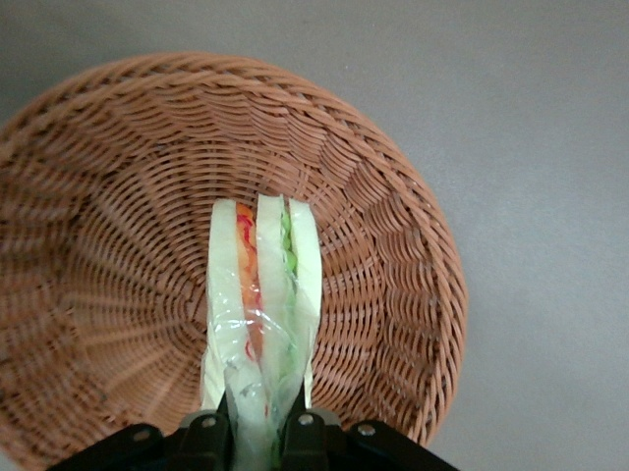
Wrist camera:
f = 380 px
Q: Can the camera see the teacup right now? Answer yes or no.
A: No
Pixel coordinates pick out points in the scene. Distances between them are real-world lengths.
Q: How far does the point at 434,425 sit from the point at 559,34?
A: Approximately 24.4 cm
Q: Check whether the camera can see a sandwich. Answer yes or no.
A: Yes
